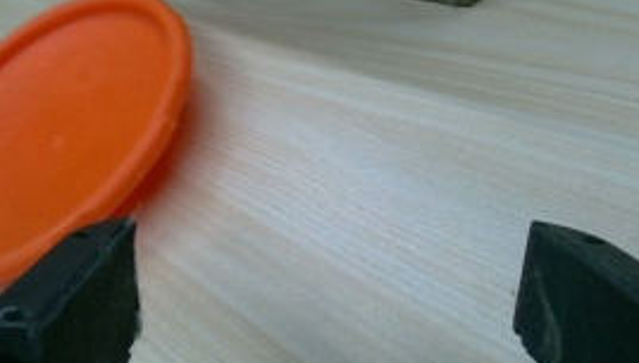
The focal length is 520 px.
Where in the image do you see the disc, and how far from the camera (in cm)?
(39, 137), 22.0 cm

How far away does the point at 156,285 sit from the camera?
16.7cm

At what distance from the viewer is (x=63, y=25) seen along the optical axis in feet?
0.802

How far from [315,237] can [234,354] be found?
0.043 meters

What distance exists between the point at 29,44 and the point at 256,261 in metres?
0.177

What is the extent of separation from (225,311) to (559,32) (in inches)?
5.60

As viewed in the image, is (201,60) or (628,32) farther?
(201,60)

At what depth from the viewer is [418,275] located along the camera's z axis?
146mm

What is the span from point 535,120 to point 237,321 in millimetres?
109

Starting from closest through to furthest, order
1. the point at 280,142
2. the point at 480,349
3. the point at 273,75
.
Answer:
the point at 480,349 < the point at 280,142 < the point at 273,75

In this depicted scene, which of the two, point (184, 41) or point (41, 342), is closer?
point (41, 342)

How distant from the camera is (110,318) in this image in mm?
79

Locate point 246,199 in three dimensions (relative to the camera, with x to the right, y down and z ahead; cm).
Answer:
(-2.5, 0.6, 17.7)

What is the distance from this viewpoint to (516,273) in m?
0.139

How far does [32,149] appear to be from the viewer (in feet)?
0.712

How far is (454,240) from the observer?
0.490 ft

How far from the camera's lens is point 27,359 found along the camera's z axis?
58 millimetres

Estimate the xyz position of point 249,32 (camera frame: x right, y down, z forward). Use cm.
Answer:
(-3.1, -6.5, 23.0)
